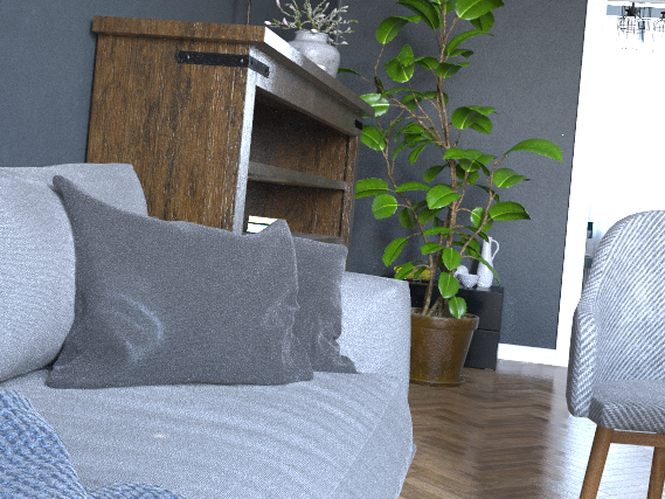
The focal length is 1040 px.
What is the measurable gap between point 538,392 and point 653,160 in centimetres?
582

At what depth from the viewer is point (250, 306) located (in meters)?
1.82

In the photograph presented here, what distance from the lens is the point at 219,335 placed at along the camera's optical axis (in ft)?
5.75

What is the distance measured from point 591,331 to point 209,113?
1.07 metres

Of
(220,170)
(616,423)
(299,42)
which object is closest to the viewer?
(616,423)

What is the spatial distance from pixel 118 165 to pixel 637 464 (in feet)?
6.71

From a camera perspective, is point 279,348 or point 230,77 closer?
point 279,348

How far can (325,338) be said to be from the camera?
2.12 m

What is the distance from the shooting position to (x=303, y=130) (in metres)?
4.39

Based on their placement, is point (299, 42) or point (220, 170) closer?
point (220, 170)

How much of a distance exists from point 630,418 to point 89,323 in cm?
110

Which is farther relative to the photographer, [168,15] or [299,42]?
[299,42]

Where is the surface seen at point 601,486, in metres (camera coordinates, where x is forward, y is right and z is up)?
(3.06, 0.78, -0.69)

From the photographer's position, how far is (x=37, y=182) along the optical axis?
180 centimetres

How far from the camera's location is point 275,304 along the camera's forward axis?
187cm

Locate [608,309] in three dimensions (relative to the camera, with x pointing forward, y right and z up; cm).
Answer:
(239, 63, -14)

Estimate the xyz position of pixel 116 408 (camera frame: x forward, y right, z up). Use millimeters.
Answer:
(1572, -325, -238)

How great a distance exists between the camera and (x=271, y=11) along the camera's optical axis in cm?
438

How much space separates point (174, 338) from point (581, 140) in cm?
419

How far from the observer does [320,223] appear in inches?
173

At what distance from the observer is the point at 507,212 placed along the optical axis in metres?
4.47

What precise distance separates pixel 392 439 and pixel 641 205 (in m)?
8.49

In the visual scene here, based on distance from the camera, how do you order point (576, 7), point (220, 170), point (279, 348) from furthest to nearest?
1. point (576, 7)
2. point (220, 170)
3. point (279, 348)
